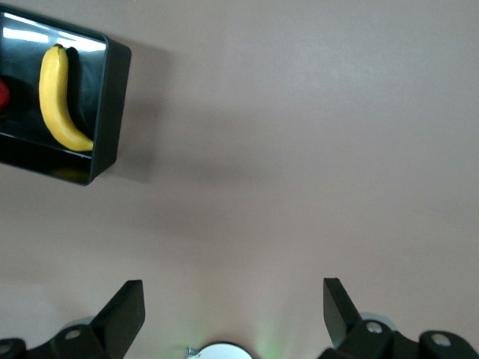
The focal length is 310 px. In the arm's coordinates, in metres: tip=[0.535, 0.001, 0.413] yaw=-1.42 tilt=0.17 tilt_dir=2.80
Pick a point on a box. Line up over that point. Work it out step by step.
Box: at (110, 101)
Where the gripper would land: (263, 146)
Error right in the image ~ -0.248 m
Error up in the image ~ 0.085 m
Image right, in the arm's axes = (cos(yaw), sin(yaw)) = (cos(-1.42), sin(-1.42)) = (0.150, -0.989)
Image up, in the arm's axes = (-sin(yaw), cos(yaw)) = (0.989, 0.150)
Move = error right * image right + error up * image up = -0.248 * (0.150, -0.989) + 0.085 * (0.989, 0.150) = (0.047, 0.258) m
Target = tip + move = (0.535, 0.001) + (0.047, 0.258) = (0.582, 0.259) m
Length of the move = sqrt(0.047**2 + 0.258**2) = 0.262 m
Lined up to begin with (within 0.02 m)? 0.262 >= 0.02, so no
